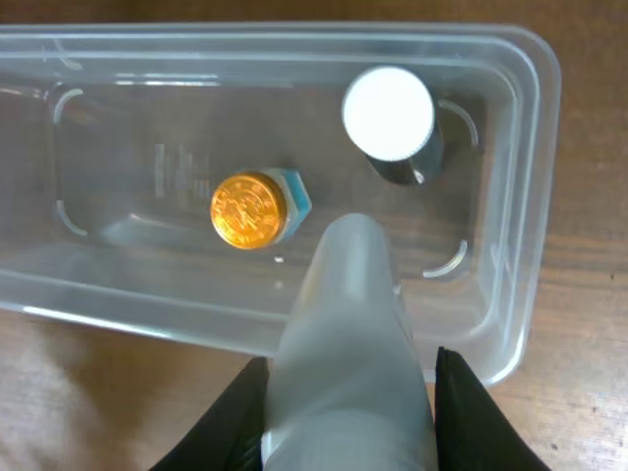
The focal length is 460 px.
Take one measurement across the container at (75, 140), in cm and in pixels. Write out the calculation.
Physical size ≈ 14.3 cm
Edges: (215, 345), (222, 24)
Size in the image = √((222 − 215)² + (345 − 24)²) = 321 px
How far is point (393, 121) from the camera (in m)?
0.149
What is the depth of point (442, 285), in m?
0.272
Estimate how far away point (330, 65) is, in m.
0.259
